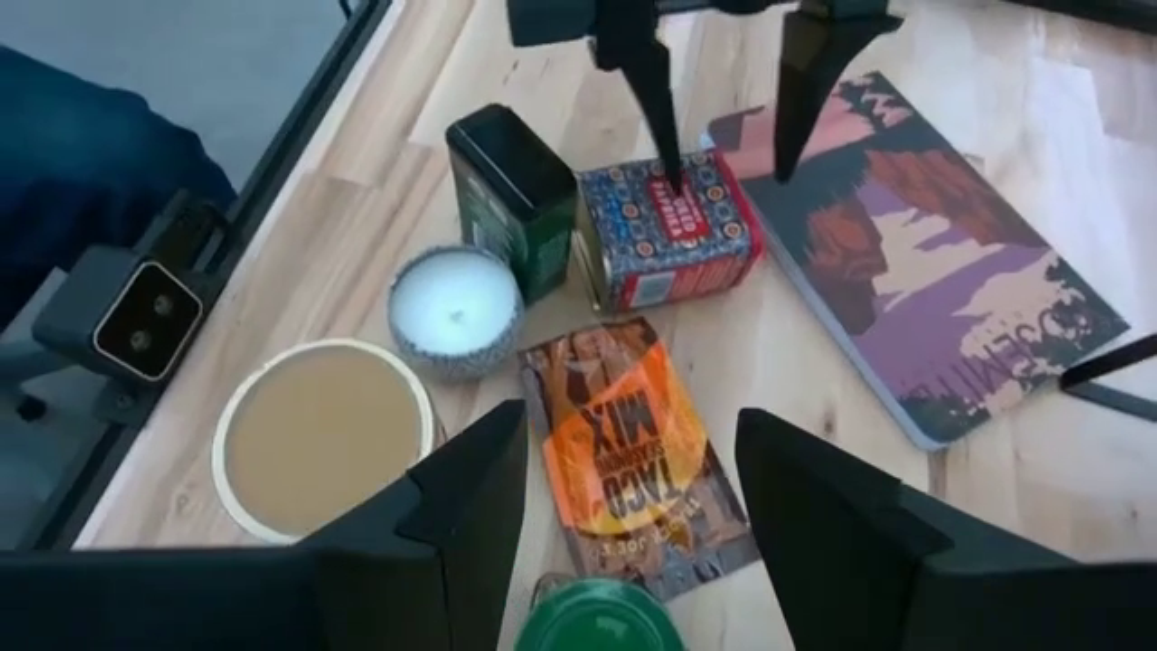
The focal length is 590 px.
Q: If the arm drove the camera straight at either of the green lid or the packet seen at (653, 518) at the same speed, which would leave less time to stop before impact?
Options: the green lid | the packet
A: the green lid
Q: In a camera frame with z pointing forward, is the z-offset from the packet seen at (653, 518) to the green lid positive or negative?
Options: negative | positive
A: negative
